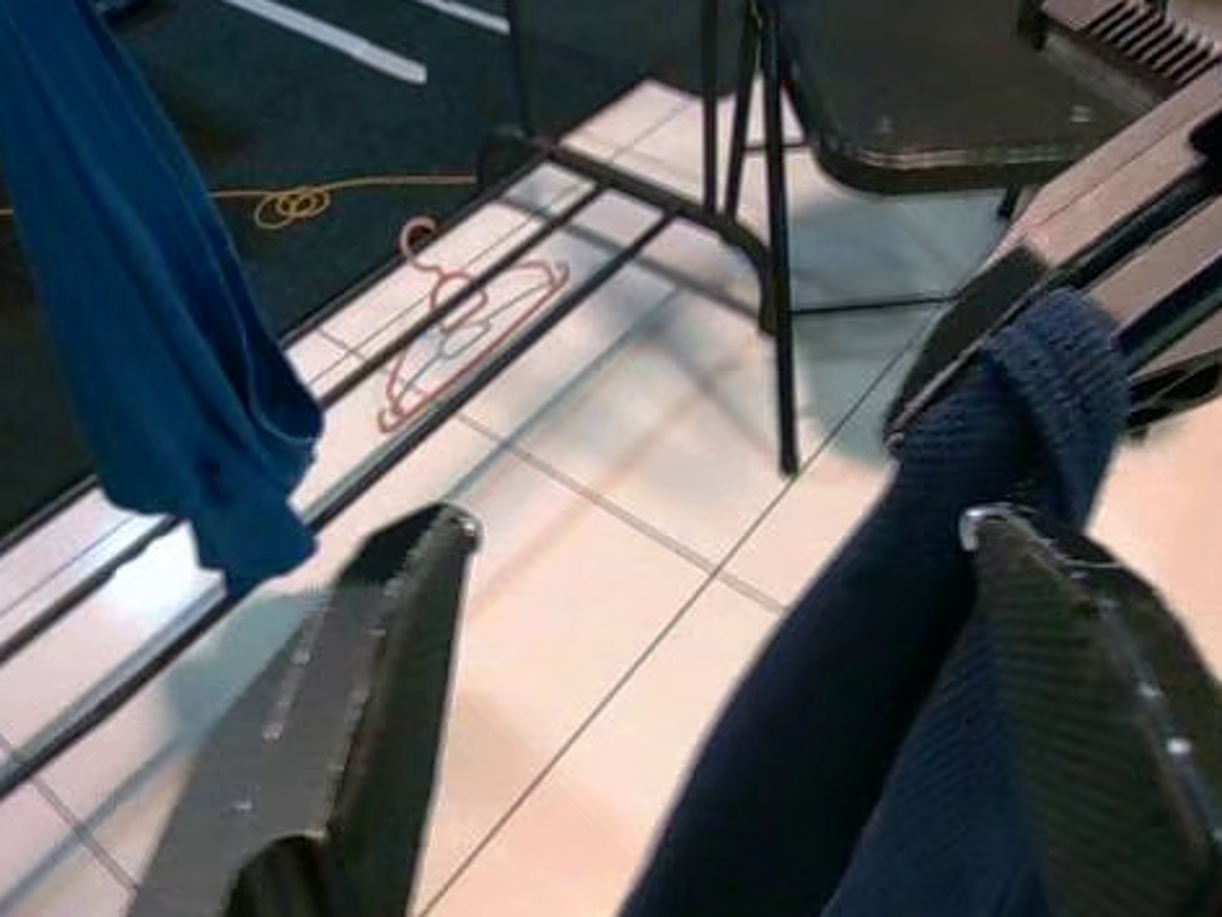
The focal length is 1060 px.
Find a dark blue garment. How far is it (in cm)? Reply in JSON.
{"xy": [200, 418], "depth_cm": 76.1}
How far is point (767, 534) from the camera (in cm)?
111.4
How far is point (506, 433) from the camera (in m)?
1.205
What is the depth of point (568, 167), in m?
1.362
